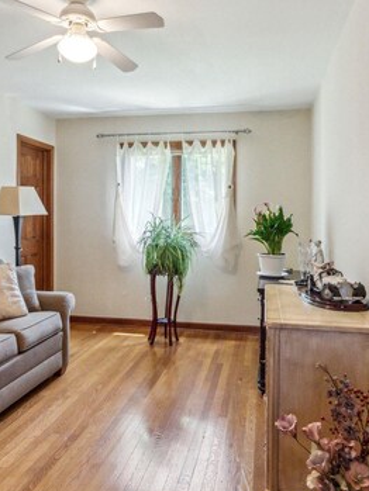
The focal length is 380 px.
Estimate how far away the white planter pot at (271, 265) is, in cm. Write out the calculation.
Endpoints: (258, 264), (285, 264)
Real size: about 22.7 cm
Size in pixels = 285 - 258 = 27 px
Distance from the camera = focal length * real size / size in pixels = 380 * 22.7 / 27 = 319.5 cm
